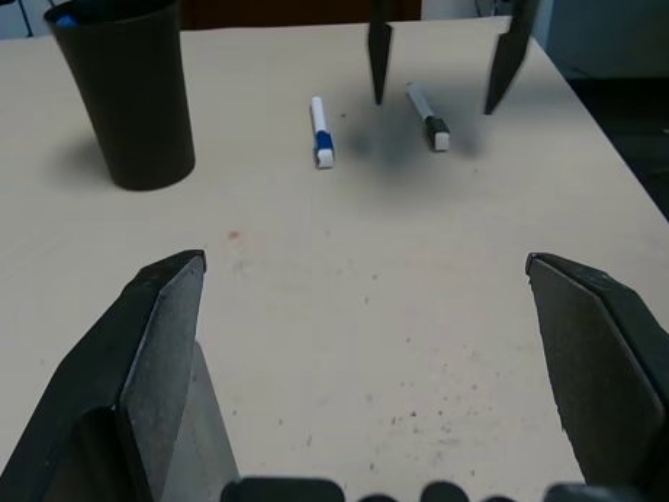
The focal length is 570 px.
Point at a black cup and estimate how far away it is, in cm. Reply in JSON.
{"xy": [116, 36], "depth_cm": 31.5}
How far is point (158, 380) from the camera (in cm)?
8.9
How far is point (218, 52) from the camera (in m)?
0.607
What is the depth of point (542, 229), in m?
0.318
